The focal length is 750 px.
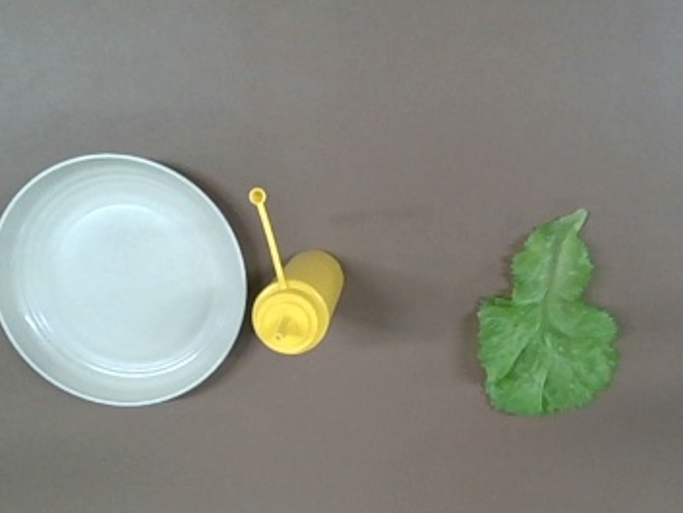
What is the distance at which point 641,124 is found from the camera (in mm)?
569

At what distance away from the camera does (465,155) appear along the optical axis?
0.583 metres

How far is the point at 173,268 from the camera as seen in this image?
0.608 m

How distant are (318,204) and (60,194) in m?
0.198

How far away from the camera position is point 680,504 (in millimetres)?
613

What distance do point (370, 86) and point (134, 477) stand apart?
381mm

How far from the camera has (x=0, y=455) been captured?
64.9 cm

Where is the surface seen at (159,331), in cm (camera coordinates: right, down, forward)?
(-14.6, 6.2, 61.5)

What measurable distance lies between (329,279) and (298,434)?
0.162m

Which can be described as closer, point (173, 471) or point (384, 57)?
point (384, 57)

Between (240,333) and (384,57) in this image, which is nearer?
(384,57)

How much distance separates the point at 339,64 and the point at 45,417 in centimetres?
37.9

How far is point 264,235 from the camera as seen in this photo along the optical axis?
1.982 feet

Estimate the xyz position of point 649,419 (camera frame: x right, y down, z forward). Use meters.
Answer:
(0.259, 0.136, 0.604)

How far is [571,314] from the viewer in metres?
0.577

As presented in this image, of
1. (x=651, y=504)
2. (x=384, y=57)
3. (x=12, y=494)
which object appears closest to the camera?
(x=384, y=57)

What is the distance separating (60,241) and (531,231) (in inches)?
14.64

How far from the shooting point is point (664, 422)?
23.75 inches

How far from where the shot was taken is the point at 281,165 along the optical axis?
0.595 metres

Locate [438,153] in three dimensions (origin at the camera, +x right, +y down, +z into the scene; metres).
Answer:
(0.076, -0.079, 0.584)

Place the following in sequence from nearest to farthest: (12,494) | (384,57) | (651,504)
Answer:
(384,57)
(651,504)
(12,494)

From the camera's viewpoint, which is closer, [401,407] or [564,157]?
[564,157]

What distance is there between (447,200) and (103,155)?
0.262 m
